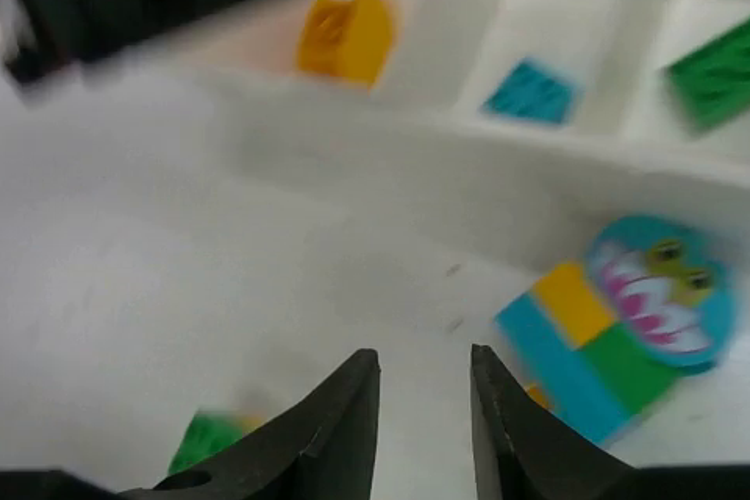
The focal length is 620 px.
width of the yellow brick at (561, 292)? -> about 0.02 m
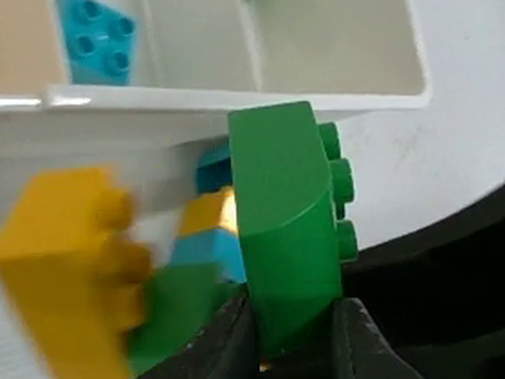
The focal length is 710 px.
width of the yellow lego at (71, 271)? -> about 0.03 m
